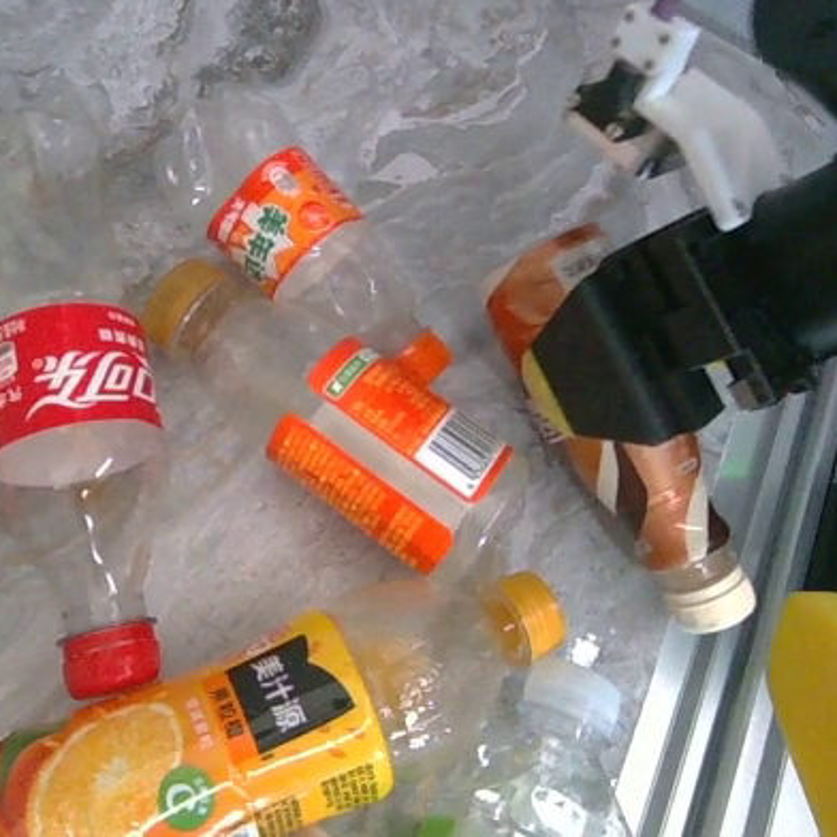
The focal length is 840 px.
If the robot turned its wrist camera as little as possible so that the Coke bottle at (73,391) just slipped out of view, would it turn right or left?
right
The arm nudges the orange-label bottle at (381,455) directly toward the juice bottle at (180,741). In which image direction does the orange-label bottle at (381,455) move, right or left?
left
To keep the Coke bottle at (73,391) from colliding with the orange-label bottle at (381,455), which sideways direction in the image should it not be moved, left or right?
right
